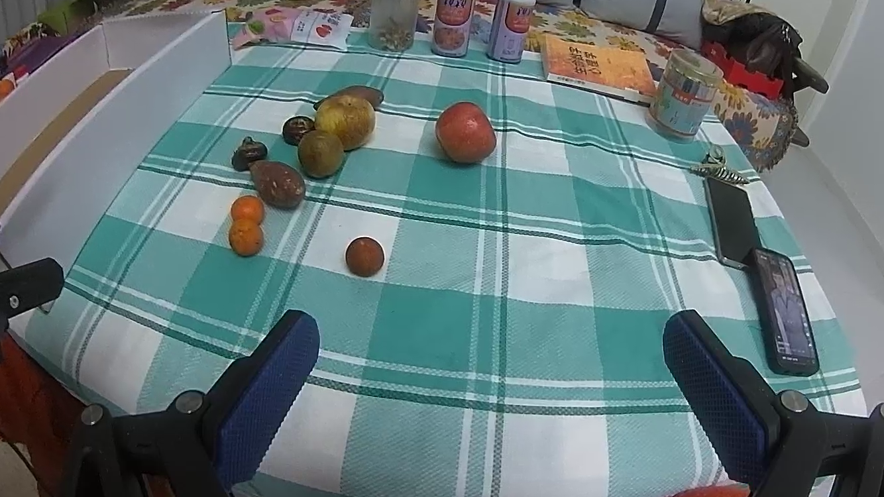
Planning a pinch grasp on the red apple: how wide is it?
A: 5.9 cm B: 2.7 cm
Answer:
A: 5.9 cm
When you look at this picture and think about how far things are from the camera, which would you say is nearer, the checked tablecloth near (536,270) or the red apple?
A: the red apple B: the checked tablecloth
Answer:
B: the checked tablecloth
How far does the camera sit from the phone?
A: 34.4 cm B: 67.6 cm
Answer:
A: 34.4 cm
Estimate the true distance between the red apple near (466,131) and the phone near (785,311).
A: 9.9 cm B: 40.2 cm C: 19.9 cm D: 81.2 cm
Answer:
B: 40.2 cm
